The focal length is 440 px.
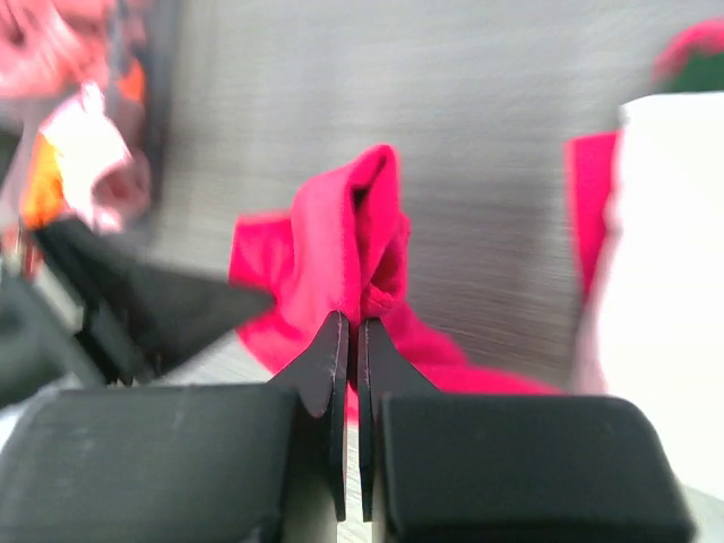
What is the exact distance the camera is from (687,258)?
0.712ft

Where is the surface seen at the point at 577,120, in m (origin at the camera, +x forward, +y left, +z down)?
(0.288, -0.140, -0.099)

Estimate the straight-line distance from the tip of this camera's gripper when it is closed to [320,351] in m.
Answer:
0.04

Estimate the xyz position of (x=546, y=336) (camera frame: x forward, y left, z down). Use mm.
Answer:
(294, -122, 44)

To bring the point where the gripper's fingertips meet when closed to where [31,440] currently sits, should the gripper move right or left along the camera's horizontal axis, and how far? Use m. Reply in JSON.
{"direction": "left", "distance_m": 0.022}

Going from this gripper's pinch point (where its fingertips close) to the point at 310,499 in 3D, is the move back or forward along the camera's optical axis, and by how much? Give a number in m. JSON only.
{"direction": "back", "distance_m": 0.093}

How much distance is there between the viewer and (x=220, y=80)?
0.48 m

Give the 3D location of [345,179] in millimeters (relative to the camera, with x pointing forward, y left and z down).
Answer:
(135, 6, -28)

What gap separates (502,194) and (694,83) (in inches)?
4.88

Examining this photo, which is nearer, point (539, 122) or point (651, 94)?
point (651, 94)

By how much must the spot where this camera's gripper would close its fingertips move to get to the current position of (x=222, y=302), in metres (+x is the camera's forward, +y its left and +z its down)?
(0.103, 0.078, 0.000)

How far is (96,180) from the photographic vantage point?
1.451ft

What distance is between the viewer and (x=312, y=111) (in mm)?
409

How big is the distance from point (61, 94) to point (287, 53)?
342mm

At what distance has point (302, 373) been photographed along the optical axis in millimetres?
91

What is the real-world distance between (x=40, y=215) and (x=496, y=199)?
53.3 centimetres

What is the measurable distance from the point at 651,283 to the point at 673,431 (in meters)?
0.09

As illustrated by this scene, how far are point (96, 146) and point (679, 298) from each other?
49.2 centimetres

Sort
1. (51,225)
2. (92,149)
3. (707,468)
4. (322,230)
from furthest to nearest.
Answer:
(92,149) > (707,468) > (51,225) > (322,230)

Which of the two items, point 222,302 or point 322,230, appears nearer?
point 322,230

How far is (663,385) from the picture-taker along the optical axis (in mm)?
258

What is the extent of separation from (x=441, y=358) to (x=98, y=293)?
6.75 inches

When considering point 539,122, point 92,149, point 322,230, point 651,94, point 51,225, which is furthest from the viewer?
point 92,149

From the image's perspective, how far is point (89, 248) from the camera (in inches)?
8.50

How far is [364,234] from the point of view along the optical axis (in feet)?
0.45

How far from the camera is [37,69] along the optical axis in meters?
0.54

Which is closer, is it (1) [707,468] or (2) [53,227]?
(2) [53,227]
